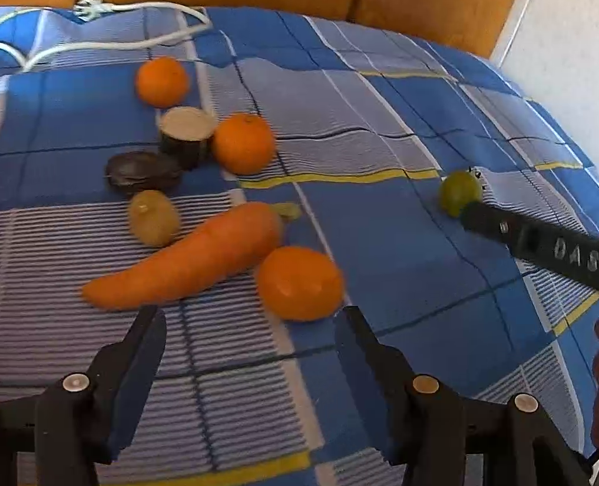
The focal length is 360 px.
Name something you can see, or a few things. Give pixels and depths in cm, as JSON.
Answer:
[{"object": "kiwi", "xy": [154, 217], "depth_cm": 15.9}, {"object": "blue checked cloth", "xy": [370, 136], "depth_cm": 27.5}, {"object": "dark fruit", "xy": [144, 172], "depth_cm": 16.7}, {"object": "carrot", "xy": [188, 260], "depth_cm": 14.9}]

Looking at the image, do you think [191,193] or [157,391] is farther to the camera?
[191,193]

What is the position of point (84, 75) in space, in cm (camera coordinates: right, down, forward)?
(-16.8, -13.3, 22.7)

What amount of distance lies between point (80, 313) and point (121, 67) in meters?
0.216

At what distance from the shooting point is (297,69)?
0.318 m

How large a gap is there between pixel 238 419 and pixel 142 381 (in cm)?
5.8

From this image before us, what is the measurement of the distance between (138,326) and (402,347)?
123 millimetres

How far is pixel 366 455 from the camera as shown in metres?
0.132

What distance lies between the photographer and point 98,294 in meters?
0.138

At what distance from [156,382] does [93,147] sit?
0.156m

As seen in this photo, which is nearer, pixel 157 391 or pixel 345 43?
pixel 157 391

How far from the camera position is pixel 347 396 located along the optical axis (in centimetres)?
14.7

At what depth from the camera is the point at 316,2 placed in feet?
1.403

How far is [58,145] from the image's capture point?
0.191 metres

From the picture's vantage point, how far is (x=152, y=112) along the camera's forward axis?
0.233 m

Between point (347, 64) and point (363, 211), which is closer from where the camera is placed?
point (363, 211)

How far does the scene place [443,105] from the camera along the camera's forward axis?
13.77 inches

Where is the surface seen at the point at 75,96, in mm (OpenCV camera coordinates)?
(-166, -110, 217)
